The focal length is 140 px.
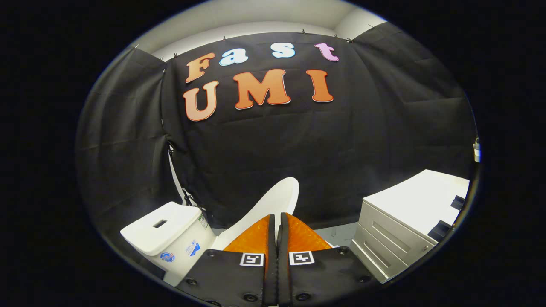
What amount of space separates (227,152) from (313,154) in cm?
61.1

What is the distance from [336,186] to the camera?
0.985m

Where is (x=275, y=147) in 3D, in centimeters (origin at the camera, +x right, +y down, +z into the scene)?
(-1.1, -6.0, 92.9)

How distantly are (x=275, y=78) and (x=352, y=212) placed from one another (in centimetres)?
143.6

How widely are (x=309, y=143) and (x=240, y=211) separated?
85.4 cm

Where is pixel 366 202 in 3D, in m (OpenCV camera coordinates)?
(0.337, 0.205, 0.408)

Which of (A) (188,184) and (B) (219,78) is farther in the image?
(A) (188,184)

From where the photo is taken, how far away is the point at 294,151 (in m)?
0.932

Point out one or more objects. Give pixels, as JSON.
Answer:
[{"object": "white toilet lid", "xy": [279, 196]}, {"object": "flush button", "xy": [159, 223]}]

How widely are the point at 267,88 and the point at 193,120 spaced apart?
0.614 metres

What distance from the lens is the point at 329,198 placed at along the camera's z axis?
100.8cm

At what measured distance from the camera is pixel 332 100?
2.800 feet

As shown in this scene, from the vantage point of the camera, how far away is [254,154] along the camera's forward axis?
94.2cm

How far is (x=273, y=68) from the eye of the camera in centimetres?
80.2

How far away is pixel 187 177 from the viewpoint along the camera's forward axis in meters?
1.048

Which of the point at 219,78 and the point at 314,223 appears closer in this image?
the point at 219,78

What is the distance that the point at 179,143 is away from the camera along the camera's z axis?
93.0cm
